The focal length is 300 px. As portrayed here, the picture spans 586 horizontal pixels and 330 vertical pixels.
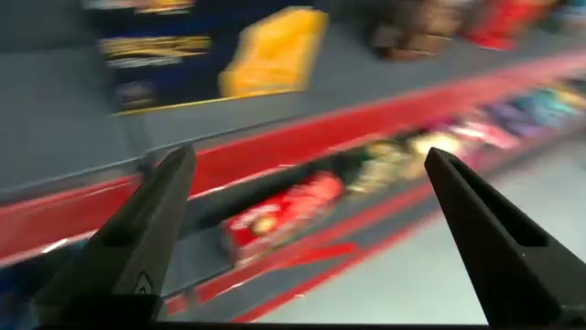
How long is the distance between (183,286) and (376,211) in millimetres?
449

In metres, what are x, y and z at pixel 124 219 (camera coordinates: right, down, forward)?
(-0.046, 0.015, 0.082)

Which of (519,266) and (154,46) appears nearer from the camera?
(519,266)

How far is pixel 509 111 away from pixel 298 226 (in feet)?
2.683

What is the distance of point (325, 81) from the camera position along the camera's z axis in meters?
0.298

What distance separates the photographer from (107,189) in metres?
0.201

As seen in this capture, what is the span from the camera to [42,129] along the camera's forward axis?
0.206 m

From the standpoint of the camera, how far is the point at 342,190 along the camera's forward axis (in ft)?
2.165

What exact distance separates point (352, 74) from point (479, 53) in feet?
0.690

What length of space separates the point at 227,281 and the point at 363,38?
480 millimetres

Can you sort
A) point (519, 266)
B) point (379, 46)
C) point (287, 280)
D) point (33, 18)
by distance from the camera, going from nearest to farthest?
point (519, 266), point (33, 18), point (379, 46), point (287, 280)

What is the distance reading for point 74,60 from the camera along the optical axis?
0.247m

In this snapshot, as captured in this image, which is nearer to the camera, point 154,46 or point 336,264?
point 154,46

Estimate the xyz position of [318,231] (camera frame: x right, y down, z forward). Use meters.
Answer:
(0.057, 0.141, 0.636)

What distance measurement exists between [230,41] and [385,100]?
0.543 feet

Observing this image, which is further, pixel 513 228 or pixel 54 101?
pixel 54 101

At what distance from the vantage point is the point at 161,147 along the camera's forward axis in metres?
0.216

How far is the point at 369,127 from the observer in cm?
31.0

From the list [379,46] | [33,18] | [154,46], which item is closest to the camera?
[154,46]

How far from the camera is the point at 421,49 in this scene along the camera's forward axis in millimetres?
341

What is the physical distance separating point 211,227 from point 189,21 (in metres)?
0.473

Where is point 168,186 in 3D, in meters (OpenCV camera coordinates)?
(-0.039, 0.007, 0.097)

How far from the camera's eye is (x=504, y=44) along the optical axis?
1.340 ft
